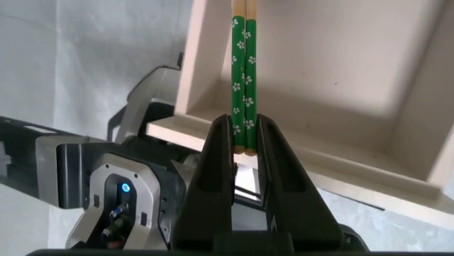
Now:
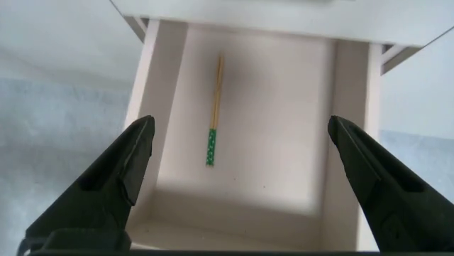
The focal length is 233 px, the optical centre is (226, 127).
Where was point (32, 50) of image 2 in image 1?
out of view
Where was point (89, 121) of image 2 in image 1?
[148, 17]
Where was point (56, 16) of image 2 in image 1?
out of view
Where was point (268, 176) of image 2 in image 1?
[343, 71]
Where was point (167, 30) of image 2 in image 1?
out of view
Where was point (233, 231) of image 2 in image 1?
[295, 125]
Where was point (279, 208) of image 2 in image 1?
[349, 106]
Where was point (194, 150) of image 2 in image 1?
[261, 39]
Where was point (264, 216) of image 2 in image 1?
[331, 114]
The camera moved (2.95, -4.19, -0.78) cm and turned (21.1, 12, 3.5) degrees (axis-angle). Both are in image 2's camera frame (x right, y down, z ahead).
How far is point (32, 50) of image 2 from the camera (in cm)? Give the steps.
Match in image 1: out of view, so can't triangulate
Depth: about 49.9 cm
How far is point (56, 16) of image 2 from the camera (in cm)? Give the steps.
Match in image 1: out of view, so can't triangulate
Depth: about 32.7 cm
